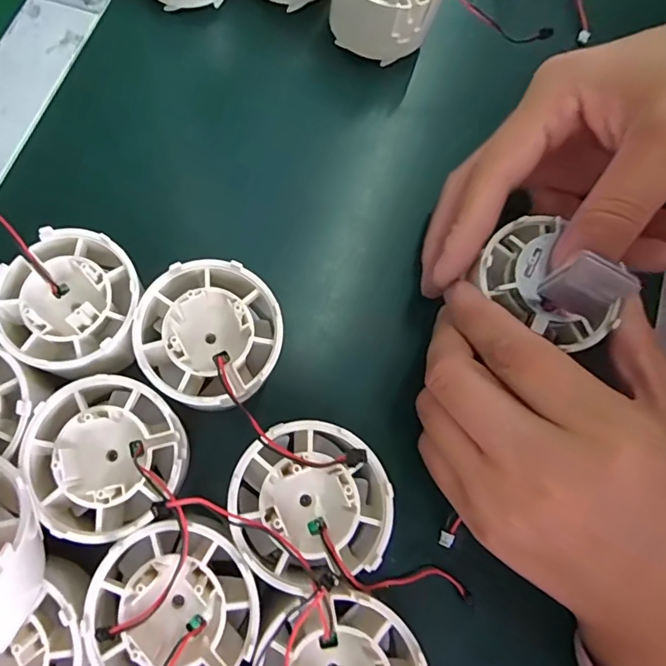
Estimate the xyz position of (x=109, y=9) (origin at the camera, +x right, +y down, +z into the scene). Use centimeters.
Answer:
(-11.5, -16.5, 23.3)

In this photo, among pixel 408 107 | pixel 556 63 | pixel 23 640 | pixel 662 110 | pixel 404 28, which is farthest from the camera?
pixel 408 107

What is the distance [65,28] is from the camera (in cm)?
23.1

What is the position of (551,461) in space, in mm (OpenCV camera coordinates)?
(60, 37, 151)

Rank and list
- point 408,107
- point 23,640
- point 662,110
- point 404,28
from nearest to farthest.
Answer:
point 23,640 → point 662,110 → point 404,28 → point 408,107

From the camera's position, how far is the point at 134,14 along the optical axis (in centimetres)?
23.8

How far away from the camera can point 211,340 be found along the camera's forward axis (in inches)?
7.02

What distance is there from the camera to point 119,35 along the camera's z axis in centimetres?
24.1

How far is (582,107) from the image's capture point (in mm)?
179

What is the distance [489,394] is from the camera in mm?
165

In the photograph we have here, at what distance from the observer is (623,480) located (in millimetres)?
146

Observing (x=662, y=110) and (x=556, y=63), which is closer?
(x=662, y=110)

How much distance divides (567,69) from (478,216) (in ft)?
0.18

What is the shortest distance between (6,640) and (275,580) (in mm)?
77

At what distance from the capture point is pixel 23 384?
15.0 cm

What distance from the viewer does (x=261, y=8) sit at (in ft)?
0.82

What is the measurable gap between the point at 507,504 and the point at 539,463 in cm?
1.8

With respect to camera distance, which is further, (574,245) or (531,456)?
(574,245)

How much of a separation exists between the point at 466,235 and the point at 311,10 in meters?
0.16

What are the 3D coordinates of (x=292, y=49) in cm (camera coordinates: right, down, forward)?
(-2.4, -15.5, 26.5)

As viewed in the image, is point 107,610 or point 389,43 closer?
point 107,610

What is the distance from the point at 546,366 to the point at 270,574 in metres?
0.11

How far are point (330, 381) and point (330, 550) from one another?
0.315 feet
